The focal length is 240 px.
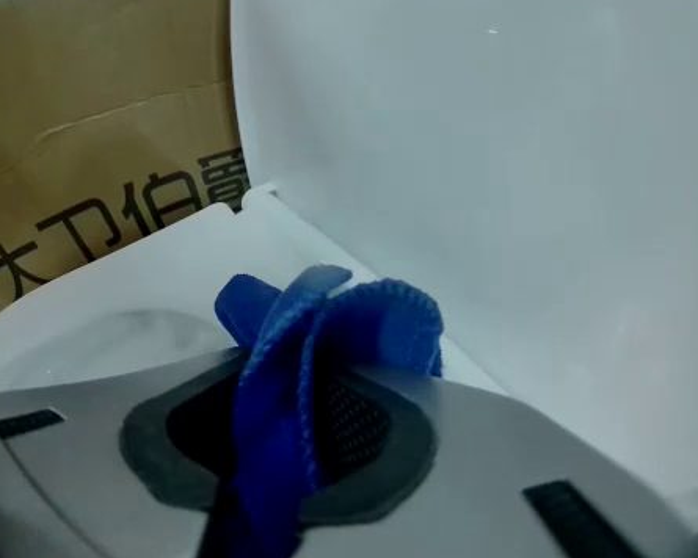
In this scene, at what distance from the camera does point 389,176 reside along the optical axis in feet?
0.321

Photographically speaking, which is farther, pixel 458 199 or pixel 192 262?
pixel 192 262

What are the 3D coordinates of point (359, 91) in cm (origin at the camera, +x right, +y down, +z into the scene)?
(0.9, -7.9, 8.4)

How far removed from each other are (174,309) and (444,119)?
0.187m

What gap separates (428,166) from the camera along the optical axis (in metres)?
0.084

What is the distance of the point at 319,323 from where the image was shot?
89 mm

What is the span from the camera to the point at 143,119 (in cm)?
12.0

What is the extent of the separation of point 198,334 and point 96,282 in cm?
11.2

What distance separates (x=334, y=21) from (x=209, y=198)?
20.6cm

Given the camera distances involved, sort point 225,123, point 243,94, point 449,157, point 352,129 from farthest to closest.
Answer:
point 225,123 > point 243,94 > point 352,129 > point 449,157

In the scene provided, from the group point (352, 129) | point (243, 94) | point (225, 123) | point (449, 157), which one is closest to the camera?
point (449, 157)

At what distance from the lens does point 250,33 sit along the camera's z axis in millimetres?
98

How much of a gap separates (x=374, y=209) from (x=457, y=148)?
0.162 feet

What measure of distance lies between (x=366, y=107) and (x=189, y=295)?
15.8 cm

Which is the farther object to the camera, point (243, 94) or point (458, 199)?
point (243, 94)

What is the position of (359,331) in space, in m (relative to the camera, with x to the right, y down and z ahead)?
(0.005, 0.021, 0.098)

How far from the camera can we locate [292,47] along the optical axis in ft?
0.294

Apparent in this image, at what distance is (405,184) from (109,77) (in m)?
0.227

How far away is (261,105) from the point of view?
132 mm

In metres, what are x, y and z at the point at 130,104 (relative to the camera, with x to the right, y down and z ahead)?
(-0.168, -0.136, 0.104)

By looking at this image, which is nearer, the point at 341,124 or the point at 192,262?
the point at 341,124

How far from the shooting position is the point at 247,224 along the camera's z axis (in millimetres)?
174

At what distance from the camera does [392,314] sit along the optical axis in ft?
0.313
